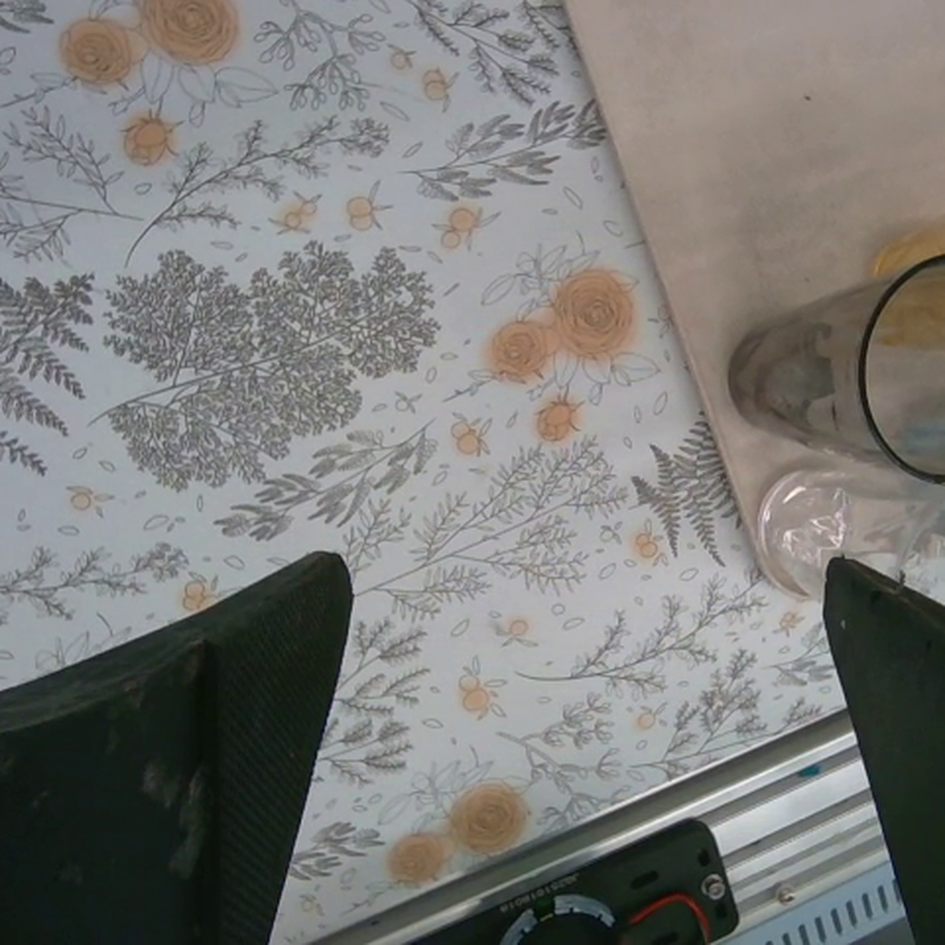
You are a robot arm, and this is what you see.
In the left-right direction, how far is the tray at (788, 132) from the fingers?
Answer: 105 millimetres to the right
Give me the range from the camera to the tray.
Answer: 399 millimetres
